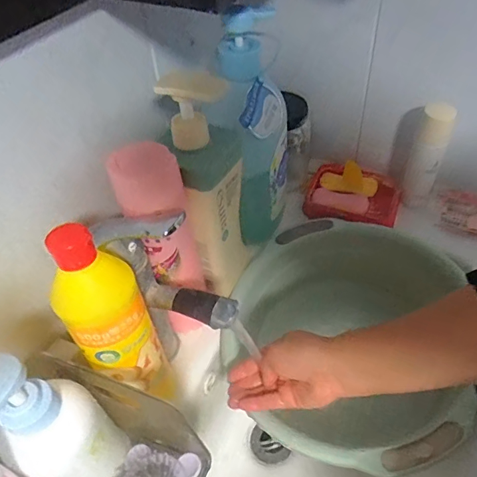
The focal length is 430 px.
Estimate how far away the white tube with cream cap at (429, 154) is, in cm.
59.5
